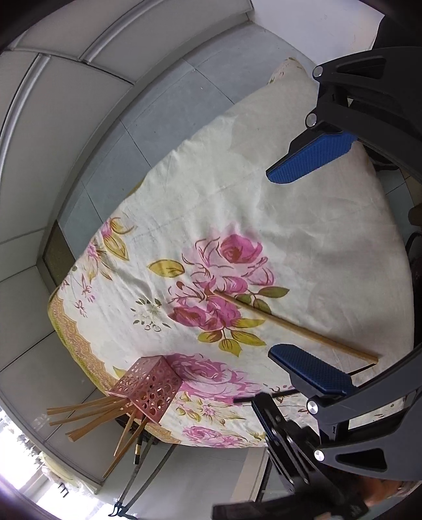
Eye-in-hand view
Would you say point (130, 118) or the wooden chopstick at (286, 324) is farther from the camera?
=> point (130, 118)
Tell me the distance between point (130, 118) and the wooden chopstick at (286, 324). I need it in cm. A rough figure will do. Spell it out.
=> seventy-one centimetres
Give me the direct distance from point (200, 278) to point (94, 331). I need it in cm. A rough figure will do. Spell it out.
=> thirty-one centimetres
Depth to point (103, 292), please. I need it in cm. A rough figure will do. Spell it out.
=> twenty-nine centimetres
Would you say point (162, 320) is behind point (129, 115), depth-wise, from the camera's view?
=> no
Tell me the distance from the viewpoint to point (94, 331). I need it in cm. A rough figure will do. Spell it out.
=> thirty-six centimetres
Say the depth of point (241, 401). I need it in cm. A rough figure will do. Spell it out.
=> twenty-eight centimetres
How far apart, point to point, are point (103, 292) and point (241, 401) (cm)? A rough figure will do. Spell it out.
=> thirty centimetres
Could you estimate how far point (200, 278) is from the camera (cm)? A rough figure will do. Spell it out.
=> twenty-two centimetres
